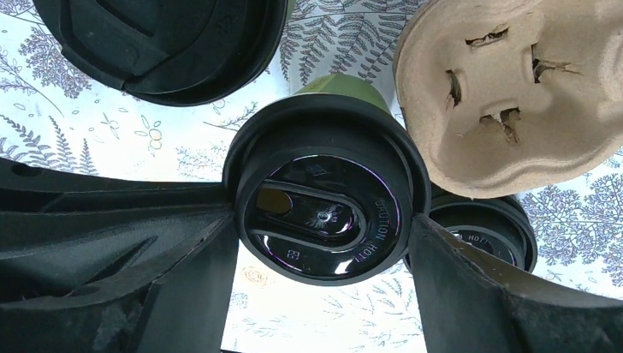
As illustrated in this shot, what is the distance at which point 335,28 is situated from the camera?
0.225 metres

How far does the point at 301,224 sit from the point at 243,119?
13.5 centimetres

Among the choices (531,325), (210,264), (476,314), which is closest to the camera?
(531,325)

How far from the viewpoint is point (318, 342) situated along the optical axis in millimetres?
357

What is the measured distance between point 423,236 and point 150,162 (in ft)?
0.751

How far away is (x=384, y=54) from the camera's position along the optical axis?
8.97 inches

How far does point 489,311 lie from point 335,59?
190mm

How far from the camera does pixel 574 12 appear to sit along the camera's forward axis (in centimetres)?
16.4

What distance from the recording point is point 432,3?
158mm

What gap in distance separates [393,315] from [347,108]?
25.7 cm

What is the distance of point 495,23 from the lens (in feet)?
0.522

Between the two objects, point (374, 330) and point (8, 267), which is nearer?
point (8, 267)

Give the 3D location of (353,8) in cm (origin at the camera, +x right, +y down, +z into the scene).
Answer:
(2.5, -10.0, 21.9)

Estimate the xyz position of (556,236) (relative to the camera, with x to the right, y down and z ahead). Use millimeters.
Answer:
(187, 46, 273)

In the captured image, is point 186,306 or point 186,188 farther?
point 186,188

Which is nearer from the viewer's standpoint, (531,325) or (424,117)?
(531,325)

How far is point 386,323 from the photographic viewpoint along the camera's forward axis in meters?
0.335

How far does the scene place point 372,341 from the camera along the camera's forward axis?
34.8 cm

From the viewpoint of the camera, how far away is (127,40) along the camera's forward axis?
119 mm

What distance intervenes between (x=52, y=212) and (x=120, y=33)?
69 mm

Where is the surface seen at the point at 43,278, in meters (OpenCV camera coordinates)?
(-0.091, 0.035, 0.128)

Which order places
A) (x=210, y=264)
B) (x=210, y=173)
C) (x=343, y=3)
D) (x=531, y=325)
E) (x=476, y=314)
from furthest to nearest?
1. (x=210, y=173)
2. (x=343, y=3)
3. (x=210, y=264)
4. (x=476, y=314)
5. (x=531, y=325)

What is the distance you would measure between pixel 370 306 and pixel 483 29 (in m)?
0.244
